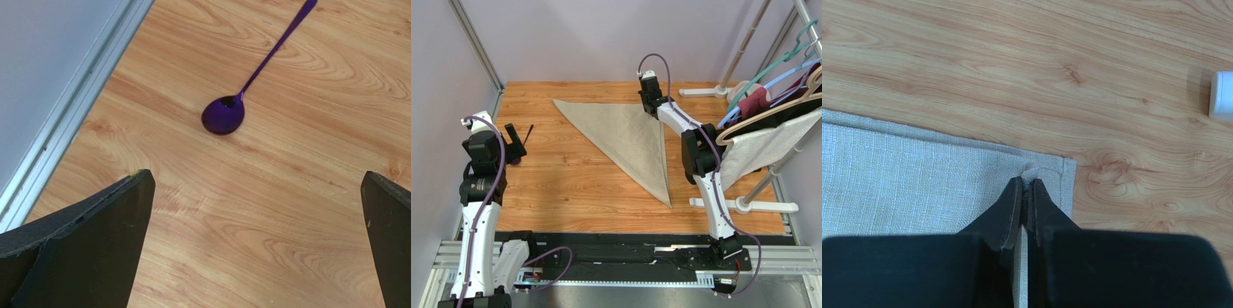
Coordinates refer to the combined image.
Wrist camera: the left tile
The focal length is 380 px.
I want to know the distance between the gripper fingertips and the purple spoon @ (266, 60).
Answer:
roughly 0.288 m
